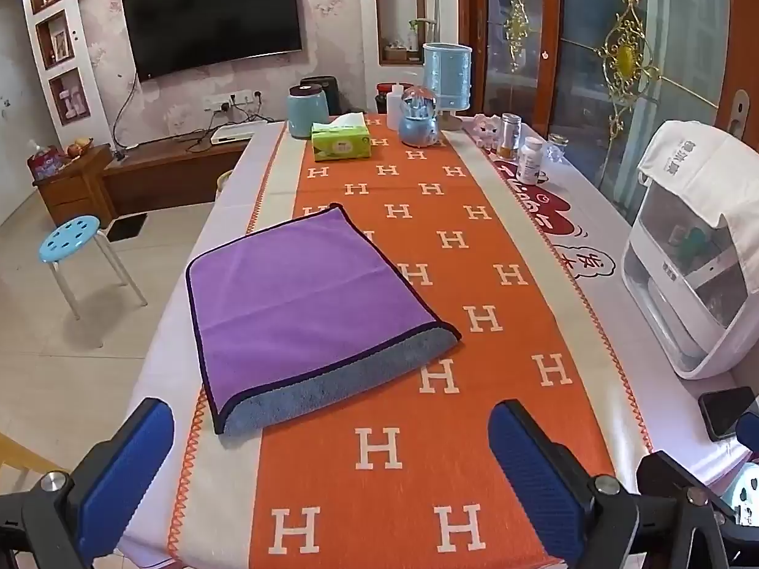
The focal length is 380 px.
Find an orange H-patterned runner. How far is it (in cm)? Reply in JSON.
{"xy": [385, 487], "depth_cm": 32.4}
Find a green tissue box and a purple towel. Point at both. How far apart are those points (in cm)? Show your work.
Green tissue box: at (344, 139), depth ≈ 81.7 cm
Purple towel: at (303, 318), depth ≈ 48.7 cm
Gap in the image plane ≈ 39.6 cm
Depth gap = 81.7 − 48.7 = 33.0 cm
Total distance = √(gap in the image plane² + depth gap²) = √(39.6² + 33.0²) = 51.5 cm
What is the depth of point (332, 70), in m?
2.116
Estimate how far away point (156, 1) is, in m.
1.649
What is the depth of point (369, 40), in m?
1.904
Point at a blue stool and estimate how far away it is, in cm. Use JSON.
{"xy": [68, 238], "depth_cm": 129.8}
